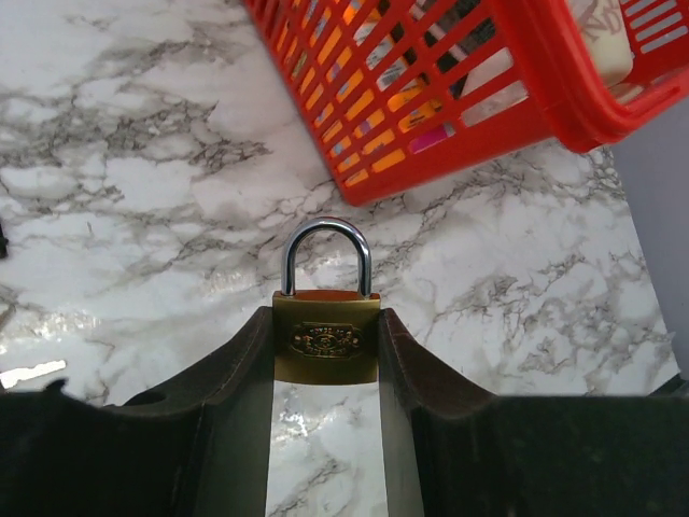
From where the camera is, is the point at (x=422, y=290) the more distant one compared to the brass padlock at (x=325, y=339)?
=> Yes
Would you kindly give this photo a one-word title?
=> Padlock
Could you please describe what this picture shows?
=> A gripper holds a brass padlock with a silver shackle above a white and grey marble-patterned surface, next to a red plastic basket filled with assorted items.
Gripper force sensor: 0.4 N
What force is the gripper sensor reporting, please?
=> It reads 0.4 N.
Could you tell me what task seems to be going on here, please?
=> The gripper seems to be picking up or moving a padlock near a red basket.
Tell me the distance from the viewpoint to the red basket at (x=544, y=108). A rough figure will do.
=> That's 0.18 m.
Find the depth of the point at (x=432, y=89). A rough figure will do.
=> The depth is 0.24 m.
